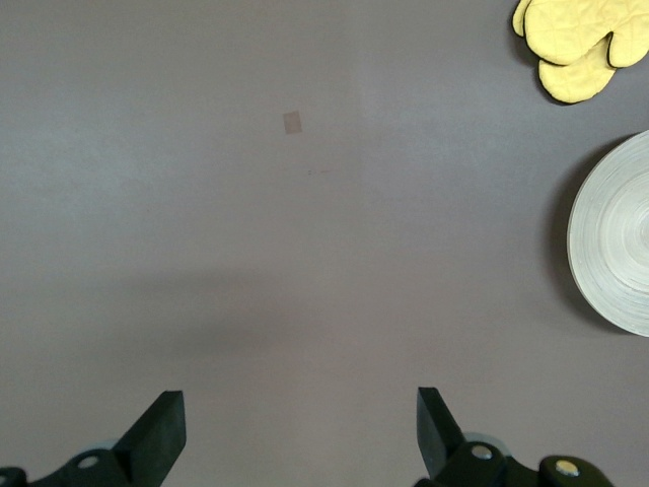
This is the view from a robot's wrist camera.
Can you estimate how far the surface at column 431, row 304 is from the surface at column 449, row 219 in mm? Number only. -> 131
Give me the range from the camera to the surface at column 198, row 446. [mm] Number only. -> 633
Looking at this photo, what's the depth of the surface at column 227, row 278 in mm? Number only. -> 594
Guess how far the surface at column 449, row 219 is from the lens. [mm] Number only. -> 576
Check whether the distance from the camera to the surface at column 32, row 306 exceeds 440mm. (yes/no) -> Yes.
